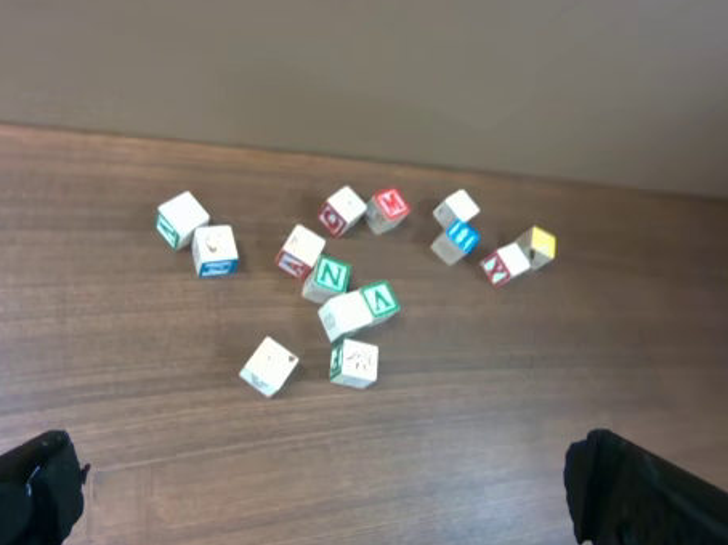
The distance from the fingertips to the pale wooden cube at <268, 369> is 29.8 centimeters.
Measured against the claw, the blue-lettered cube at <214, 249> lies left.
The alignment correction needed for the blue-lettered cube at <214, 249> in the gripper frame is 9.3 centimeters left and 9.3 centimeters down.
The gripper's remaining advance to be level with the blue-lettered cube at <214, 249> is 30.9 centimeters.
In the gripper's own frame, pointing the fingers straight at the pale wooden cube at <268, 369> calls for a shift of 4.6 centimeters left and 16.3 centimeters down.
